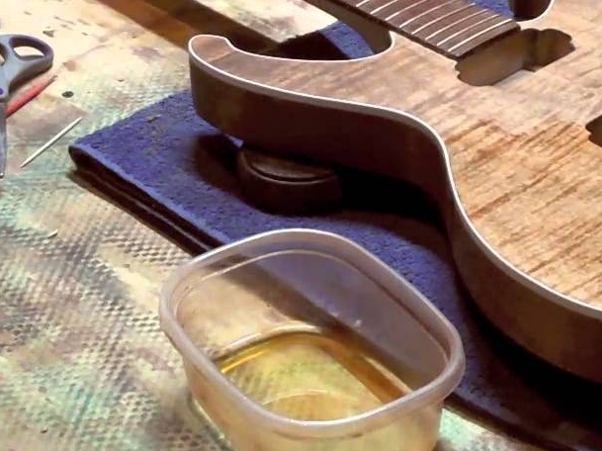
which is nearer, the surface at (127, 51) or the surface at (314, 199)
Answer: The surface at (314, 199)
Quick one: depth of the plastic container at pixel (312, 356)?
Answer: 1.01 meters
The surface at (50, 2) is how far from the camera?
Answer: 1.33 meters
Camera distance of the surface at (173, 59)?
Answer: 1.28 meters
